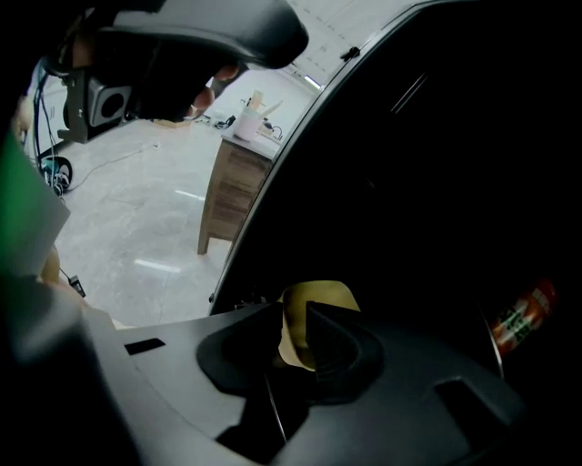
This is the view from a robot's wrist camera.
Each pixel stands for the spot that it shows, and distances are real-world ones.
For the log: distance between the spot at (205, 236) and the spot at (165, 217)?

about 57.9 cm

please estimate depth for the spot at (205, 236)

about 84.1 cm

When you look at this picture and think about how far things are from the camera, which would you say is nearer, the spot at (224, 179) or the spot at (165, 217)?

the spot at (224, 179)

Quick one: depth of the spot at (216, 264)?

about 101.7 cm

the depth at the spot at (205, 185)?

about 149.3 cm

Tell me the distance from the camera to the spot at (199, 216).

about 119.4 cm

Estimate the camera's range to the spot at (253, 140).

about 58.1 cm

